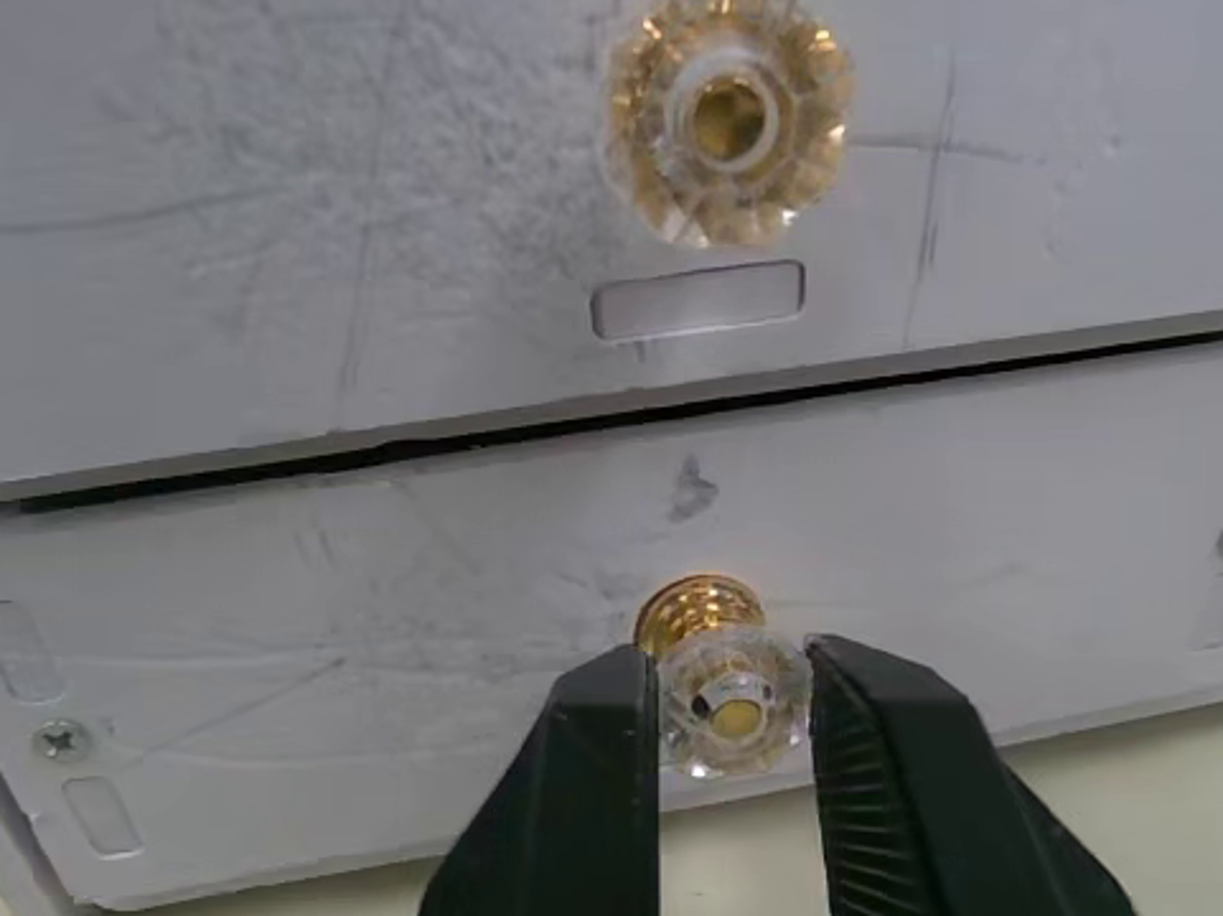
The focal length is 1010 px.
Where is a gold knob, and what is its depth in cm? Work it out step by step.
Location: (731, 85)
Endpoints: (607, 104), (846, 115)
Size in the image = √((846 - 607)² + (115 - 104)²) = 239 px
True size ≈ 2.0 cm
Distance from the camera = focal length × true size / size in the image = 1010 × 2.0 / 239 = 8.5 cm
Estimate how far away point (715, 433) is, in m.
0.101
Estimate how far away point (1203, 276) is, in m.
0.101
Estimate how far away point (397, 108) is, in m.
0.081
